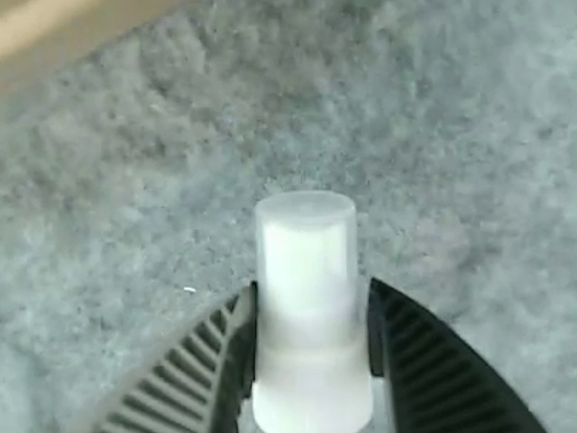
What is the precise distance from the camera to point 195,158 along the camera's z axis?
174 mm

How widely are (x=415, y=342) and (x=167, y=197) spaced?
0.088 m

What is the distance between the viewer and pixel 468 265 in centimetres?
17.9

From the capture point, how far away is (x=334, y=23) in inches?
6.63

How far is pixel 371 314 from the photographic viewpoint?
0.128m

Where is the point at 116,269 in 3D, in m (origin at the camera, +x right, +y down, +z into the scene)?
(-0.047, 0.015, 0.179)

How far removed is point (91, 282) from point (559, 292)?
13.2 cm

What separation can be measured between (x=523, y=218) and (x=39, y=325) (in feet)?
0.450

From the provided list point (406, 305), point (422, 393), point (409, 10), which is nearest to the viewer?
point (422, 393)

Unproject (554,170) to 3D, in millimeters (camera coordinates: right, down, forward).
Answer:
(74, -13, 174)

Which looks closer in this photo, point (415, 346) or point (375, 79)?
point (415, 346)

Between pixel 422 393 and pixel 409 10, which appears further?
pixel 409 10

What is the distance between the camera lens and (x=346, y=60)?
170 mm

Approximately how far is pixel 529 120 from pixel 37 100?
0.424 feet

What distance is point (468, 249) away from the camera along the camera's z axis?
0.584 feet

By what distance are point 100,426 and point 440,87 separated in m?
0.121

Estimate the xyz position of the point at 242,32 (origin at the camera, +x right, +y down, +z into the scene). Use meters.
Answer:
(-0.012, -0.048, 0.169)

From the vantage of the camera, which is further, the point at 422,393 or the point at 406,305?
the point at 406,305

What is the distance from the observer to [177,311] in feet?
0.594

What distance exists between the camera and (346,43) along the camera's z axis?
0.555 feet

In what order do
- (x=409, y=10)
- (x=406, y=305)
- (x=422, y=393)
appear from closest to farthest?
(x=422, y=393) < (x=406, y=305) < (x=409, y=10)

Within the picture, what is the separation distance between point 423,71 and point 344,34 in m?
0.023

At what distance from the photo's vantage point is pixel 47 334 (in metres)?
0.182
